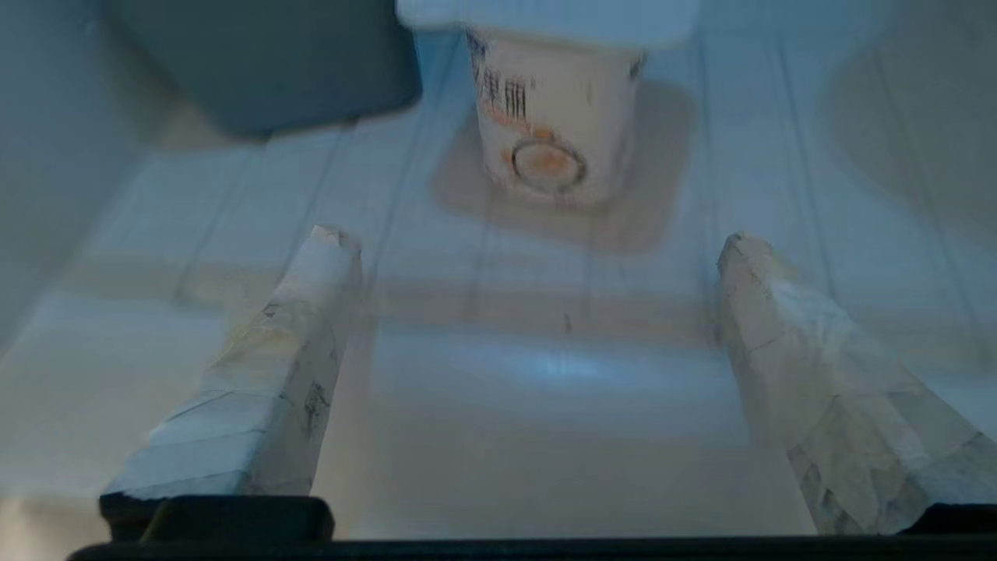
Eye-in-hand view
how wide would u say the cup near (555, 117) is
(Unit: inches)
About 1.7 in across.
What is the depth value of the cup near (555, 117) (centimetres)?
Depth: 12.9 cm.
